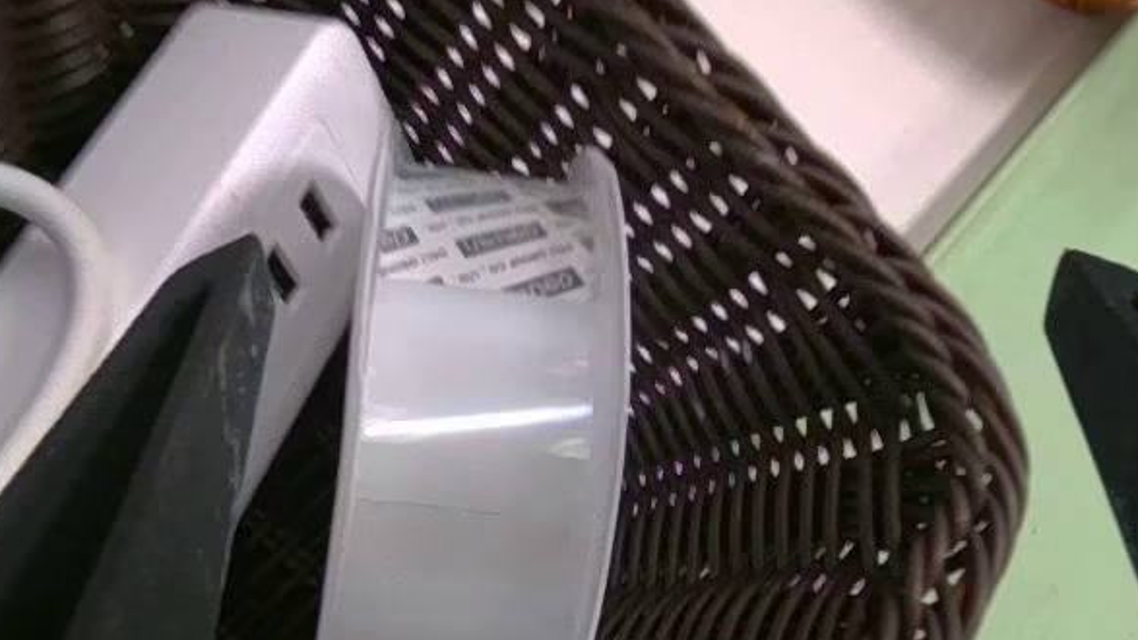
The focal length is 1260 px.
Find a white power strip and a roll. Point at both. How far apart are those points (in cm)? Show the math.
White power strip: at (204, 134), depth ≈ 20.4 cm
Roll: at (466, 534), depth ≈ 16.7 cm
Difference in the image plane ≈ 7.5 cm
Depth difference = 20.4 − 16.7 = 3.7 cm
Total distance = √(difference in the image plane² + depth difference²) = √(7.5² + 3.7²) = 8.4 cm
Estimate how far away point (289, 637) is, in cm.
24.3
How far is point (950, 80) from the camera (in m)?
0.392
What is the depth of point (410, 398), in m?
0.165
